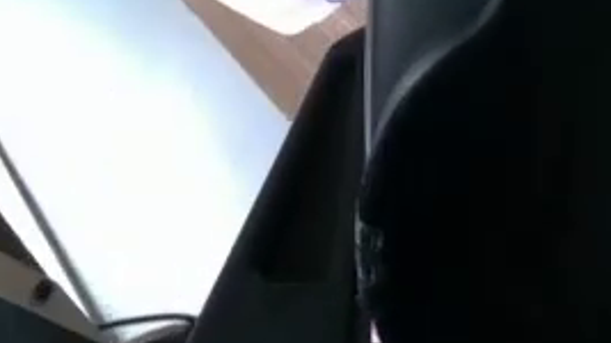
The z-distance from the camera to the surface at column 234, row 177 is 1.7 m.
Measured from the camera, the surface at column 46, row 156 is 2.2 m away.
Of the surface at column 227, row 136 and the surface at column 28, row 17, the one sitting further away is the surface at column 28, row 17.
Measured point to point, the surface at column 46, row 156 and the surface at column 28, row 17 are 0.4 m apart.
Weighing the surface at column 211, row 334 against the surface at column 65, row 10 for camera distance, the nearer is the surface at column 211, row 334.
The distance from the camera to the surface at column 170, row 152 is 1.8 m.
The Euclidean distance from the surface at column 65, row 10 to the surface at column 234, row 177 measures 0.8 m.
